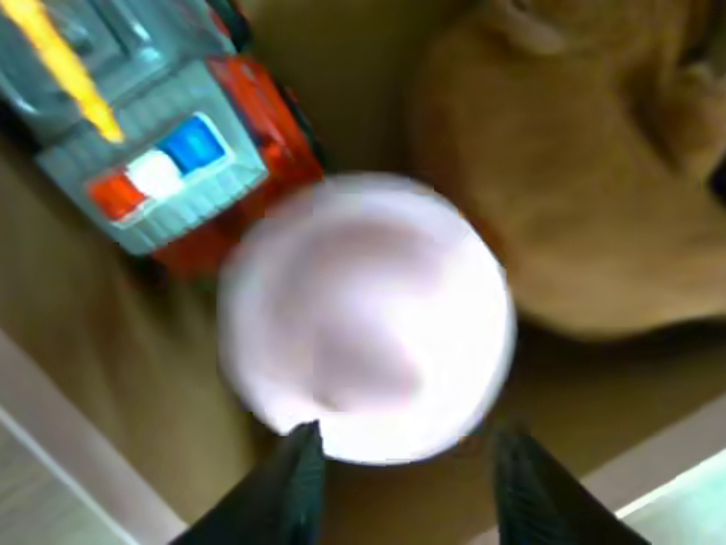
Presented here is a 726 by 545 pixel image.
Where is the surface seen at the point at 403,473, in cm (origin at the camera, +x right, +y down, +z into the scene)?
(1.4, 6.7, 16.4)

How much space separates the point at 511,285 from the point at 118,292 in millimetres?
103

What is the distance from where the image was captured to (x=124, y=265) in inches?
5.58

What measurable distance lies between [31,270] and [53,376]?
0.02 meters

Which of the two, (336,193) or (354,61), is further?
(354,61)

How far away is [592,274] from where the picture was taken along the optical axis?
120 mm

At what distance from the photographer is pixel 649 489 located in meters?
0.11

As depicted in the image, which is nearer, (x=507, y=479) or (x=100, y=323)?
(x=507, y=479)

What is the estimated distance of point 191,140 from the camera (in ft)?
0.35

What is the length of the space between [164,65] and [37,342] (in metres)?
0.06

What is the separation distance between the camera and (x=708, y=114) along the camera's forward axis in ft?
0.36

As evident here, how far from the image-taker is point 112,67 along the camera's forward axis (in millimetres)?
101

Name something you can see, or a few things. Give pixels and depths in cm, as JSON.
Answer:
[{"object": "pale toy", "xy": [366, 336], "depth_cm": 11.0}, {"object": "toy truck", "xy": [155, 138], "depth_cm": 10.6}]

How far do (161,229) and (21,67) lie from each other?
39 millimetres

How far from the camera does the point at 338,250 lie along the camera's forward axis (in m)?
0.11

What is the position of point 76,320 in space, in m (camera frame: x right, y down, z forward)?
(-0.061, 0.010, 0.111)

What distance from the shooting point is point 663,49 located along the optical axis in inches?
4.39

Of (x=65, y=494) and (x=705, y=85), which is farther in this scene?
(x=65, y=494)
